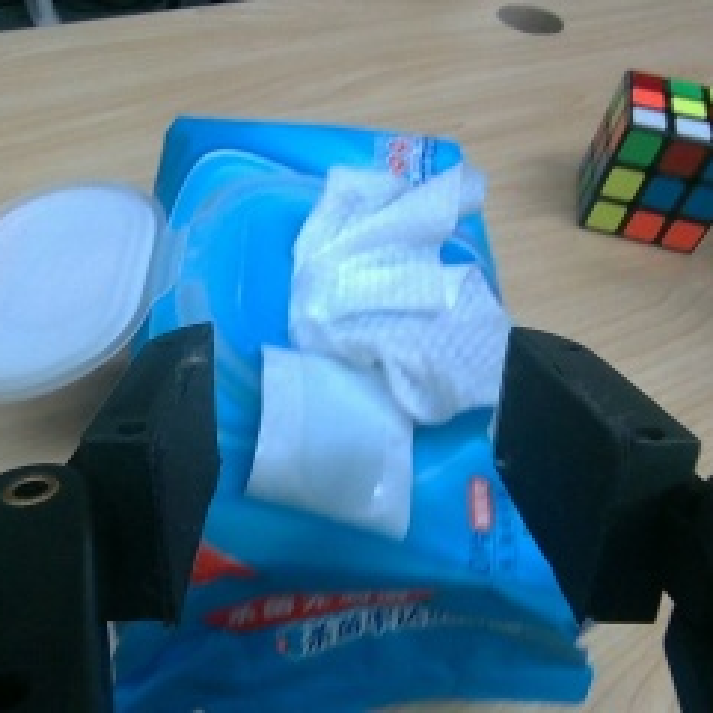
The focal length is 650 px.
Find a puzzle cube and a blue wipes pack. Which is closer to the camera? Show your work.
Puzzle cube: at (672, 150), depth: about 28.0 cm
Blue wipes pack: at (346, 616), depth: about 14.0 cm
Depths: 14.0 < 28.0
Closer to the camera: blue wipes pack
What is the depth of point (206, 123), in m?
0.236
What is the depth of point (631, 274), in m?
0.300
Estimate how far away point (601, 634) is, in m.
0.193
